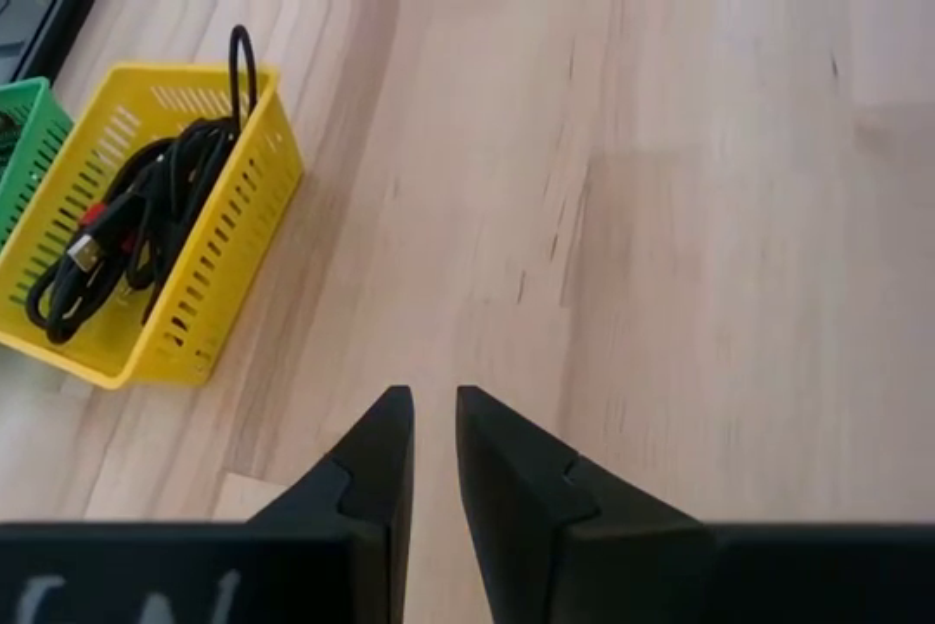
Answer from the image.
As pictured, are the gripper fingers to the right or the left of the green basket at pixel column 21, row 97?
Right.
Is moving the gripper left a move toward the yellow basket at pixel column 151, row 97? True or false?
True.
